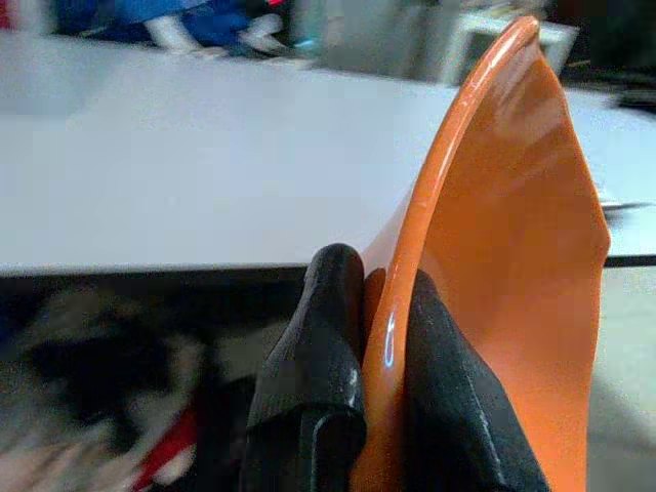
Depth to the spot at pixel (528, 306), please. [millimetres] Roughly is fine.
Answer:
The spot at pixel (528, 306) sits 186 mm from the camera.
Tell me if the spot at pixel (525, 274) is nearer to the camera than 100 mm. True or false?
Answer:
false
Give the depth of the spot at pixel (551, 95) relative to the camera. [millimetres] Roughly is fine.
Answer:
Measured from the camera, the spot at pixel (551, 95) is 135 mm away.
